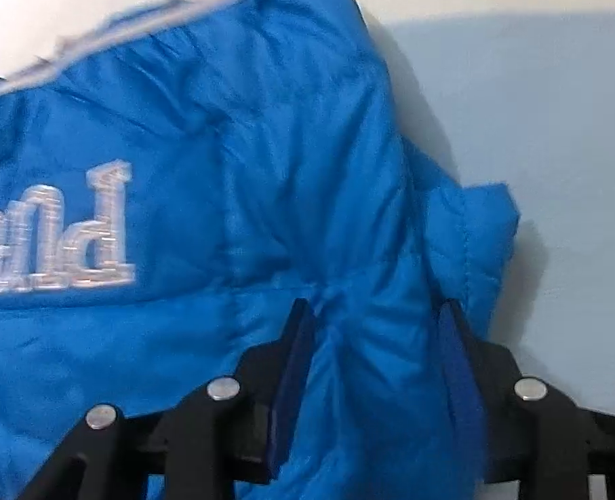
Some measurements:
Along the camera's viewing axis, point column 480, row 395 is 7.7 cm out.
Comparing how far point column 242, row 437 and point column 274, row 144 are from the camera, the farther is point column 274, row 144.
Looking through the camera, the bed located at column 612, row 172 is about 14.6 cm away.
